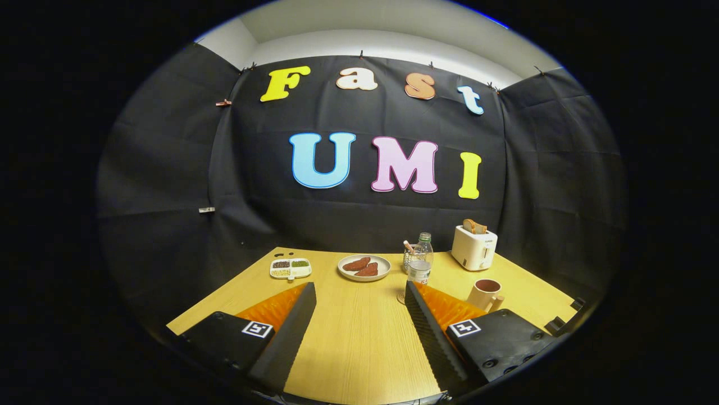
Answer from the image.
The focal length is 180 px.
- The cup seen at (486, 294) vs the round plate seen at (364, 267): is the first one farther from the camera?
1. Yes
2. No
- 2
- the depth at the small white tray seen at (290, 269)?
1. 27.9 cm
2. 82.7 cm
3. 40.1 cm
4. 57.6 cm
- 4
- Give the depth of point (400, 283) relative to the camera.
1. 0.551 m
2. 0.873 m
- 1
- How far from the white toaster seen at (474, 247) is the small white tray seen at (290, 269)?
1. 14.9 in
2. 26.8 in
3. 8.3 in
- 2
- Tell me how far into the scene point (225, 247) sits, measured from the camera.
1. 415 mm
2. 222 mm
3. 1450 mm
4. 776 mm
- 4
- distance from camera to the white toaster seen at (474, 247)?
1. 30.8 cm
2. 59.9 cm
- 2
